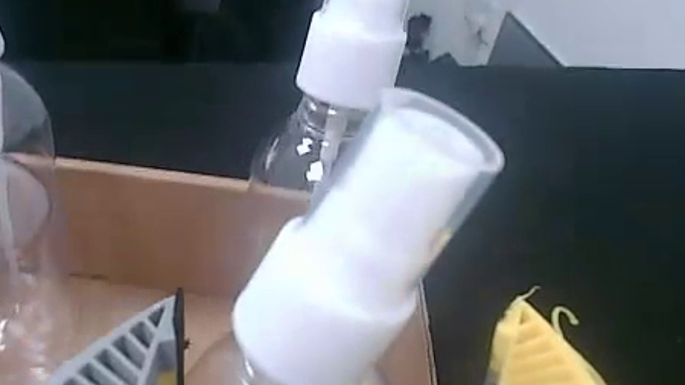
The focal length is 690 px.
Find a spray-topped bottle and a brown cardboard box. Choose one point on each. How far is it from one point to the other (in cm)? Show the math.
Spray-topped bottle: pixel (358, 32), depth ≈ 15.6 cm
Brown cardboard box: pixel (154, 233), depth ≈ 24.0 cm
Difference in the image plane ≈ 7.7 cm
Depth difference = 24.0 - 15.6 = 8.4 cm
Distance = √(difference in the image plane² + depth difference²) = √(7.7² + 8.4²) = 11.4 cm
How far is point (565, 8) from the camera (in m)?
1.24
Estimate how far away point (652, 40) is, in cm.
101.7
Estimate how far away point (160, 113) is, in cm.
38.4
